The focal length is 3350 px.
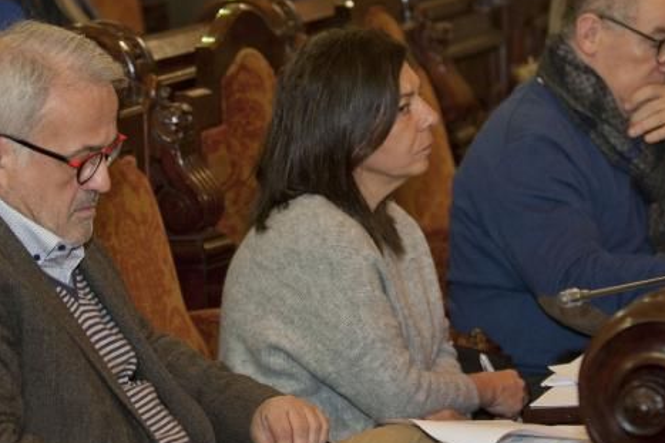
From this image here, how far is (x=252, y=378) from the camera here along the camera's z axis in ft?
15.2

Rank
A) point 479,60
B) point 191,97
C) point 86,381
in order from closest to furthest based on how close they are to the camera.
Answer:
point 86,381 → point 191,97 → point 479,60

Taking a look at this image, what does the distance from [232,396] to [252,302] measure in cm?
27

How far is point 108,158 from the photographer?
13.9 ft

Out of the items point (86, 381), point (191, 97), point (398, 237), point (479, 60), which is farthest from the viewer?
point (479, 60)

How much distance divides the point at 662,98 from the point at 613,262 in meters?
0.52

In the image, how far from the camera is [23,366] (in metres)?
4.04

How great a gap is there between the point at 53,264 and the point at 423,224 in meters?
2.81

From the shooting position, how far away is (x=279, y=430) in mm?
4361

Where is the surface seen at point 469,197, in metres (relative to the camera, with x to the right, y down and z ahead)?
(0.23, -0.04, 5.52)

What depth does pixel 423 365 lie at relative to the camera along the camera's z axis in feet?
16.1

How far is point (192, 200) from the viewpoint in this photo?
572 cm

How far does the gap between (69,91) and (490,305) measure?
1.53m

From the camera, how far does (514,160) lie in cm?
546

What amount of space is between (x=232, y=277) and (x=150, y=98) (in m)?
0.93

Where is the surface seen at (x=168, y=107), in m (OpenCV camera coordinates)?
(-0.28, -0.19, 5.66)

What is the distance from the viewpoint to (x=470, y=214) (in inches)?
217

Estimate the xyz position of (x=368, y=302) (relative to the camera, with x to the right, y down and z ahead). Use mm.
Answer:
(49, 112, 4633)

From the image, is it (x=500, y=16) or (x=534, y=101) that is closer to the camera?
(x=534, y=101)

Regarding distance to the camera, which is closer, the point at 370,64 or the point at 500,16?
the point at 370,64

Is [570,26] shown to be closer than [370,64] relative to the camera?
No

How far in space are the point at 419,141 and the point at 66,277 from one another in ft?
2.49

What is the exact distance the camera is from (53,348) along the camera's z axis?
13.3 feet
